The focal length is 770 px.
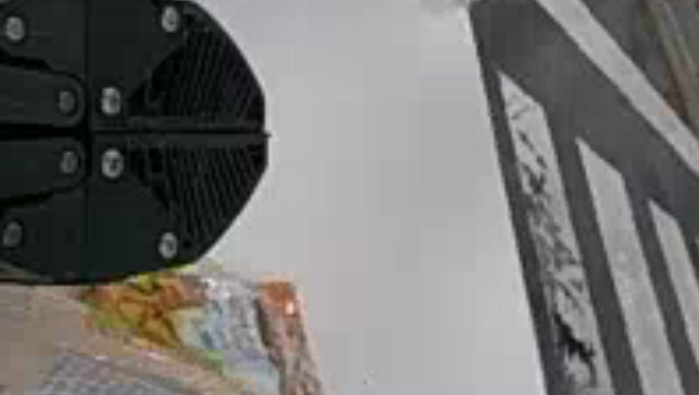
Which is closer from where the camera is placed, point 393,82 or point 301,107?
point 301,107

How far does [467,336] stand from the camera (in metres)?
0.543

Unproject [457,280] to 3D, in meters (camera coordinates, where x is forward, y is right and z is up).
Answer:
(0.561, 0.080, -0.060)

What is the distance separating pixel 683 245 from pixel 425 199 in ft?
14.384

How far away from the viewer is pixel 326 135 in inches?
19.77

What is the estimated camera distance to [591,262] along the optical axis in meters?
3.041

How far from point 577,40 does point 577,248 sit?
1761 mm

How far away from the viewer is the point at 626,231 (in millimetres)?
3599

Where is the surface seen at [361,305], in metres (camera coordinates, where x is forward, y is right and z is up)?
(0.465, 0.009, -0.063)

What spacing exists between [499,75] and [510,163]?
450 mm

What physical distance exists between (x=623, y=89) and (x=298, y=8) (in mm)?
4580

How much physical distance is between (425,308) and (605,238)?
2990mm

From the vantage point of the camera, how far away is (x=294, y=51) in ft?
1.672

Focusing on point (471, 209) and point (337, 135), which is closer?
point (337, 135)

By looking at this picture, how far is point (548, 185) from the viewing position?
2.968 m

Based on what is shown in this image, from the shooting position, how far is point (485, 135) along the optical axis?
0.700 meters

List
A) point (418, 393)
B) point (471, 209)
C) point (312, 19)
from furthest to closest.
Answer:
point (471, 209), point (312, 19), point (418, 393)

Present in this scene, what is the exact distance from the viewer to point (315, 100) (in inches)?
19.98

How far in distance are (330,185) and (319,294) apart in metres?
0.076

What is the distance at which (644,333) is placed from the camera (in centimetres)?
322.4

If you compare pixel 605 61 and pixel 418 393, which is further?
pixel 605 61

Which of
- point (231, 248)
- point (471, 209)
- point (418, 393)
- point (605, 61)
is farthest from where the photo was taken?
point (605, 61)

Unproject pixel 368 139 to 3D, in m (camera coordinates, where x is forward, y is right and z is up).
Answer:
(0.539, 0.015, 0.041)
